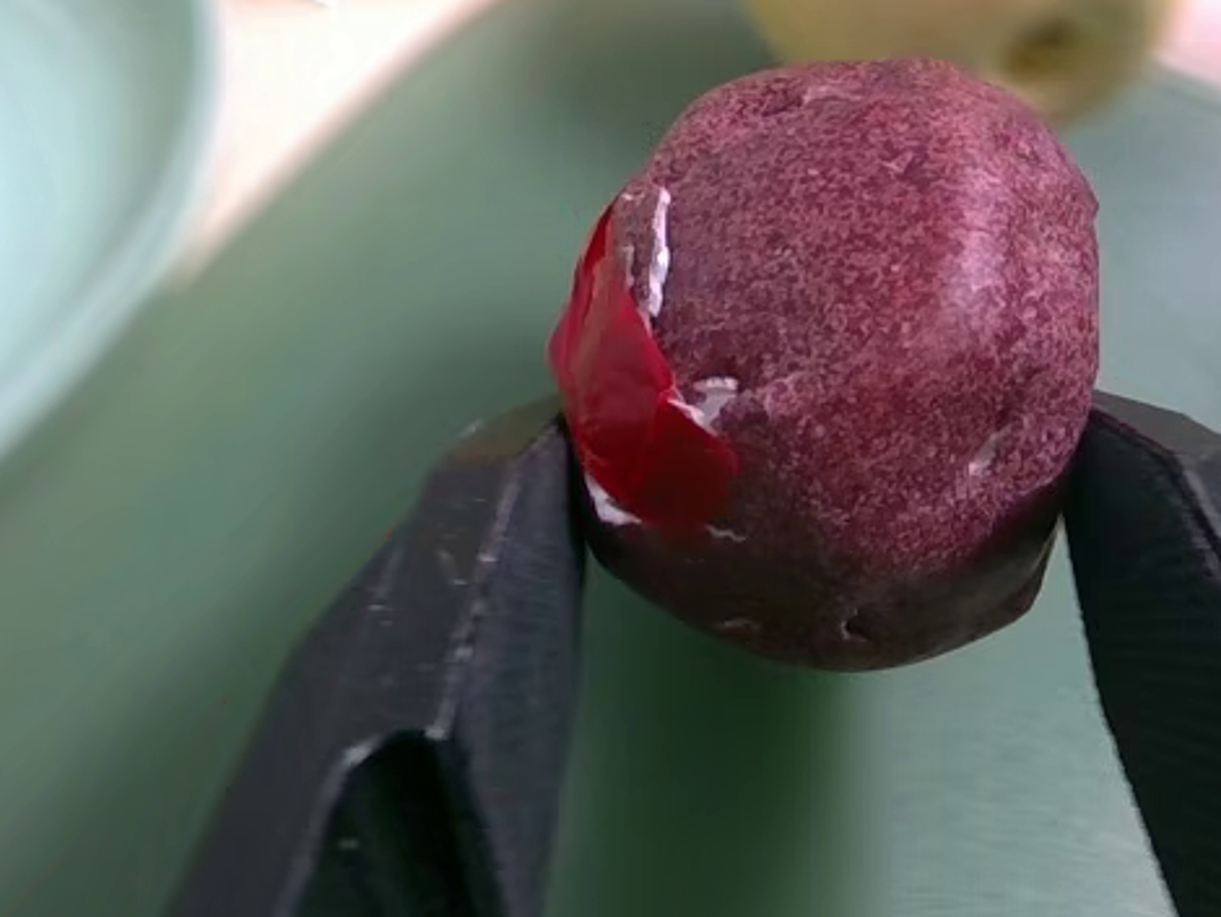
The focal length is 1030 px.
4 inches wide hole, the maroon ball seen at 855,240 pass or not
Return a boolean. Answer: true
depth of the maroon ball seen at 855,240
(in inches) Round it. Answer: around 3 inches
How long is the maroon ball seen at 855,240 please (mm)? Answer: around 58 millimetres
